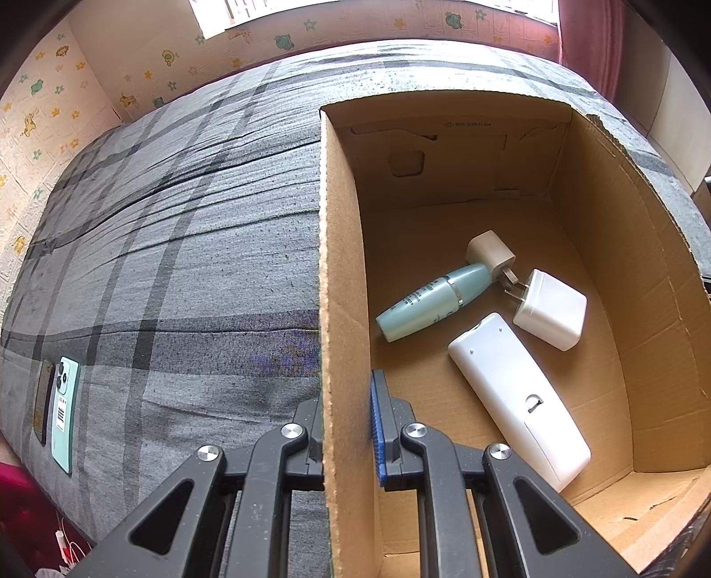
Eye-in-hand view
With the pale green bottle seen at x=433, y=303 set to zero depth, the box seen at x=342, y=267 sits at -66 millimeters.
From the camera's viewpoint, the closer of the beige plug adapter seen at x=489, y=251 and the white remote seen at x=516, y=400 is the white remote.
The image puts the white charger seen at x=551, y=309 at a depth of 149 millimeters.
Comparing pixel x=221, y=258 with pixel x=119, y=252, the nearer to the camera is pixel x=221, y=258.
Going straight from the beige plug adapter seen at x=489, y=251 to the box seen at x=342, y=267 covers 128 millimeters.
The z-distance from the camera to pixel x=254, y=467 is 62 millimeters.
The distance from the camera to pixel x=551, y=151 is 173 millimeters.
